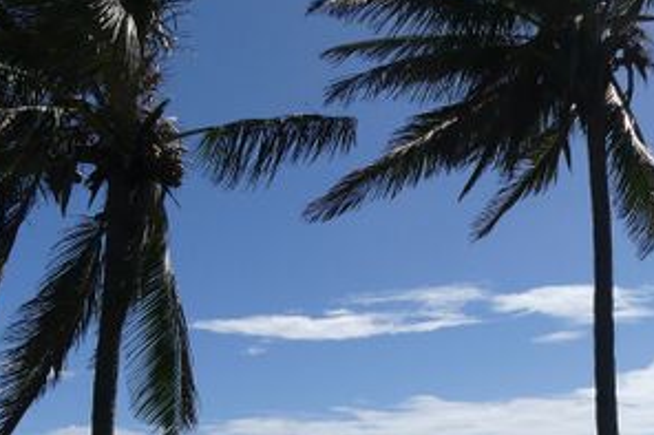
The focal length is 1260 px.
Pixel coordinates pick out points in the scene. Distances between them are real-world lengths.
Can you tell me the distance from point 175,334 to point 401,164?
12.0 ft

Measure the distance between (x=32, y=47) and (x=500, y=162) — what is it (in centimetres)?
677

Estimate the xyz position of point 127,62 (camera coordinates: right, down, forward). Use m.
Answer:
(-1.96, -1.52, 12.27)

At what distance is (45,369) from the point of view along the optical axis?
13537 mm

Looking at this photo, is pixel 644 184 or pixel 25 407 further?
pixel 644 184

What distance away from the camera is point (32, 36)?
40.4 feet

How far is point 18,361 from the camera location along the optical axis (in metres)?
13.3

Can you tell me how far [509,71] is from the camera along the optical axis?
52.5 feet

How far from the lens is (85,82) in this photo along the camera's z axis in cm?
1317

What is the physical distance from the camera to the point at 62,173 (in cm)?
1369

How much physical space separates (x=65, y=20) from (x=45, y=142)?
1824 mm

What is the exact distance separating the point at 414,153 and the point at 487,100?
3.74 feet

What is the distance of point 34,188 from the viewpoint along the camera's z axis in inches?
550

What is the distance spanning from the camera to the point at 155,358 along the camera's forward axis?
1506 centimetres

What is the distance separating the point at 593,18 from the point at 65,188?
6.57 meters

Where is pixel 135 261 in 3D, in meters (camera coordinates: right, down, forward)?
(-2.10, 0.48, 13.78)

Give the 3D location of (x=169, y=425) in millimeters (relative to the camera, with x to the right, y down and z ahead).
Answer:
(-1931, 2536, 15337)

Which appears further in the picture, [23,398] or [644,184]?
[644,184]

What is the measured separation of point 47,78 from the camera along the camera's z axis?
1300 cm

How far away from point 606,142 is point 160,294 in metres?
5.99

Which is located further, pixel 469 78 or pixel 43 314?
pixel 469 78
